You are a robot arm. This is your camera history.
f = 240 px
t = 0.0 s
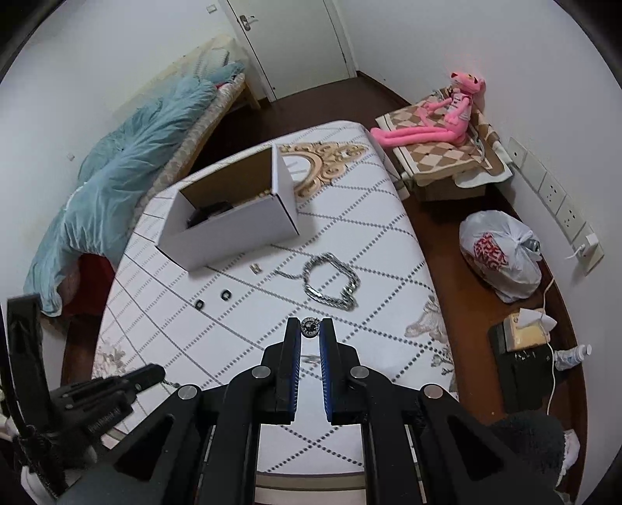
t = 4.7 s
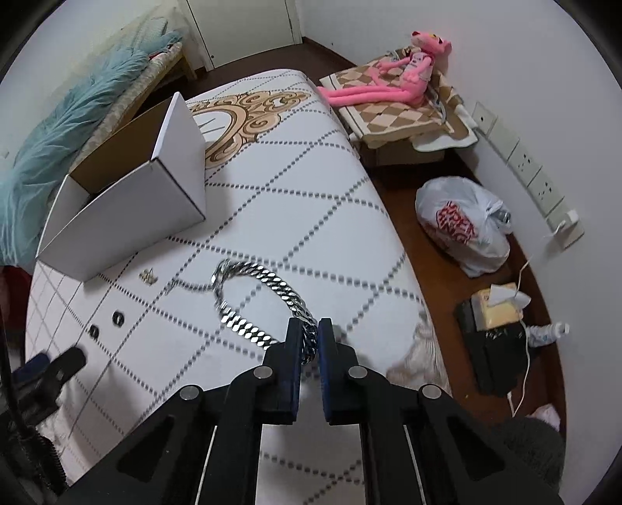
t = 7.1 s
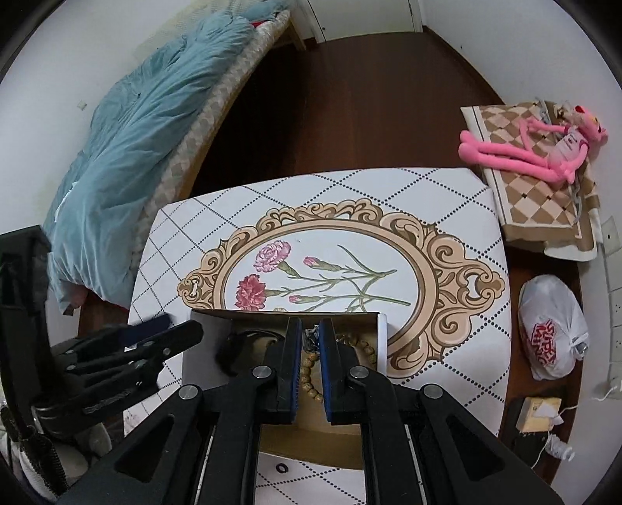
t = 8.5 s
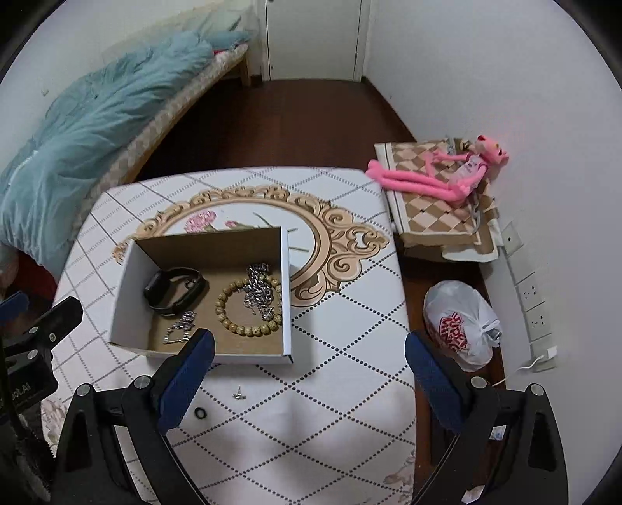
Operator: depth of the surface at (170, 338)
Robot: around 22.9 centimetres
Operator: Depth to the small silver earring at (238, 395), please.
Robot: around 20.6 centimetres
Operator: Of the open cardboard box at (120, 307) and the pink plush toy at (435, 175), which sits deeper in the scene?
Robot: the pink plush toy
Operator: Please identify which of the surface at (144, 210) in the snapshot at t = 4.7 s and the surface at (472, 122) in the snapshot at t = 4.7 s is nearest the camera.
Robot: the surface at (144, 210) in the snapshot at t = 4.7 s
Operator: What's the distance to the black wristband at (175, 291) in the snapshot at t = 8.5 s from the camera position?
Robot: around 25.7 centimetres
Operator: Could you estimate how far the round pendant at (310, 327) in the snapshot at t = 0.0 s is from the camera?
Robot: around 12.7 centimetres
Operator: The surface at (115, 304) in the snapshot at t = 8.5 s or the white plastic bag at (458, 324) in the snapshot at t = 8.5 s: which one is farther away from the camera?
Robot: the white plastic bag at (458, 324) in the snapshot at t = 8.5 s
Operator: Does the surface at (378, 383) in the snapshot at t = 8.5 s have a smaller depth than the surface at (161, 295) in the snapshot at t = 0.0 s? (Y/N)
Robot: Y
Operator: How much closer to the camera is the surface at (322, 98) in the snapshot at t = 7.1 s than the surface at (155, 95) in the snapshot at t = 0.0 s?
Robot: 43.5 centimetres
